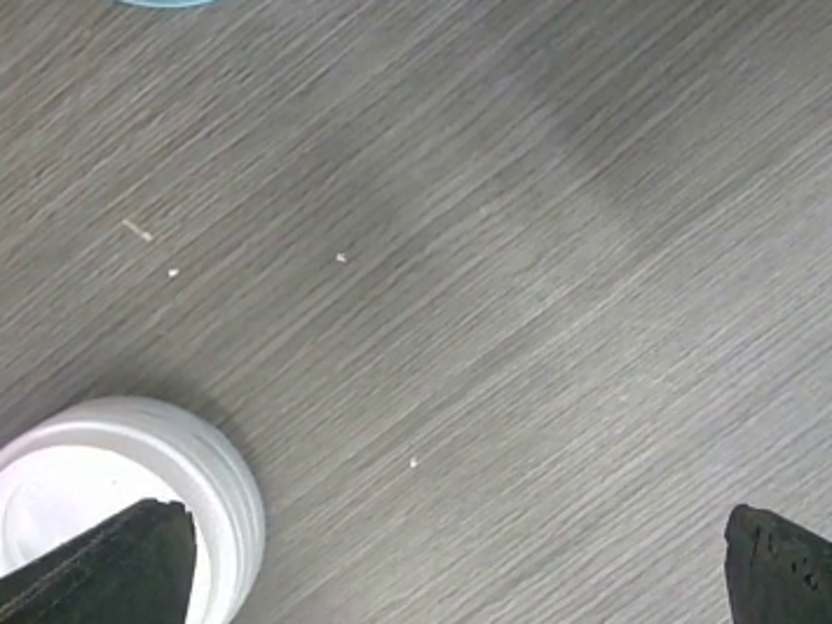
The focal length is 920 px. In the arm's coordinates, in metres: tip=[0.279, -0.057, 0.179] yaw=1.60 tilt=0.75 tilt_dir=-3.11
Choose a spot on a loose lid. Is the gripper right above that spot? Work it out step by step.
Loose lid: pixel (50, 505)
Going straight down, the gripper lands at: (460, 398)
Offset right in the picture: about -0.126 m
Offset up in the picture: about -0.029 m
Picture right, in the arm's axes = (cos(yaw), sin(yaw)) = (cos(1.60), sin(1.60)) = (-0.029, 1.000)
Picture up, in the arm's axes = (-sin(yaw), cos(yaw)) = (-1.000, -0.029)
Move = offset right * picture right + offset up * picture up = -0.126 * (-0.029, 1.000) + (-0.029) * (-1.000, -0.029) = (0.033, -0.125) m
Goal = tip + move = (0.279, -0.057) + (0.033, -0.125) = (0.312, -0.182) m
Distance to move = sqrt(0.033^2 + (-0.125)^2) = 0.129 m
Lined up (within 0.02 m)? 0.129 >= 0.02, so no
